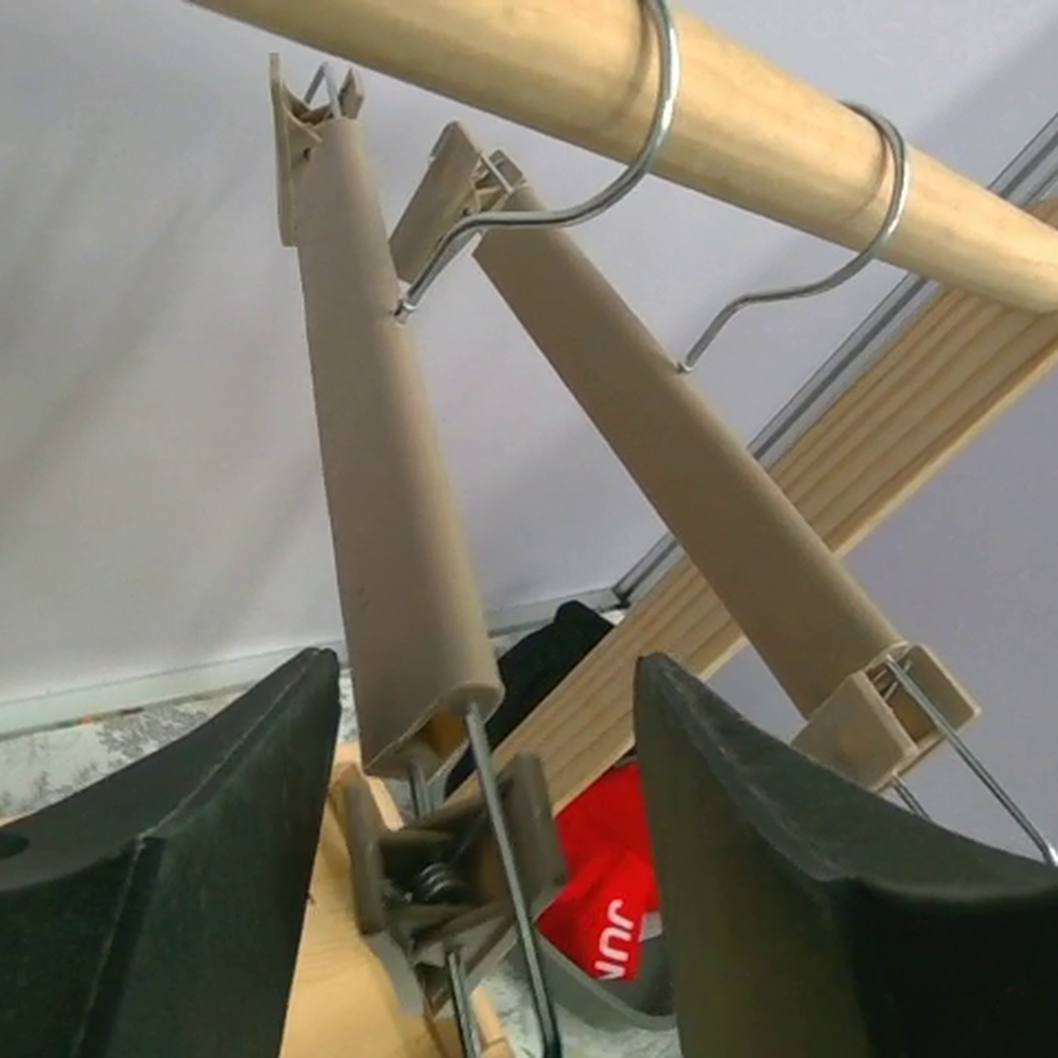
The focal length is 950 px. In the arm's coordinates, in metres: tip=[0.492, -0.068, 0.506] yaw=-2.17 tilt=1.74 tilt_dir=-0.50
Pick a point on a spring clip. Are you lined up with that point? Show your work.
Spring clip: at (444, 851)
Spot straight below the gripper: (481, 664)
Offset right in the image ≈ 0.006 m, ignoring height (the point only appears left of the landing spot because of the viewpoint)
Offset up in the image ≈ -0.020 m
Image right, in the arm's axes = (cos(yaw), sin(yaw)) = (cos(-2.17), sin(-2.17)) = (-0.564, -0.826)
Image up, in the arm's axes = (-sin(yaw), cos(yaw)) = (0.826, -0.564)
Move = offset right × image right + offset up × image up = 0.006 × (-0.564, -0.826) + (-0.020) × (0.826, -0.564) = (-0.020, 0.006) m
Target = tip + move = (0.492, -0.068) + (-0.020, 0.006) = (0.472, -0.062) m
Distance to move = √((-0.020)² + 0.006²) = 0.021 m
Lined up (within 0.02 m)? 0.021 ≥ 0.02, so no
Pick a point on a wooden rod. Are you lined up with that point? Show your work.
Wooden rod: at (565, 71)
Spot straight below the gripper: (481, 664)
Offset right in the image ≈ -0.028 m, ignoring height (the point only appears right of the landing spot because of the viewpoint)
Offset up in the image ≈ 0.053 m
Image right, in the arm's axes = (cos(yaw), sin(yaw)) = (cos(-2.17), sin(-2.17)) = (-0.564, -0.826)
Image up, in the arm's axes = (-sin(yaw), cos(yaw)) = (0.826, -0.564)
Move = offset right × image right + offset up × image up = -0.028 × (-0.564, -0.826) + 0.053 × (0.826, -0.564) = (0.060, -0.007) m
Target = tip + move = (0.492, -0.068) + (0.060, -0.007) = (0.552, -0.075) m
Distance to move = √(0.060² + (-0.007)²) = 0.060 m
Lined up (within 0.02 m)? 0.060 ≥ 0.02, so no
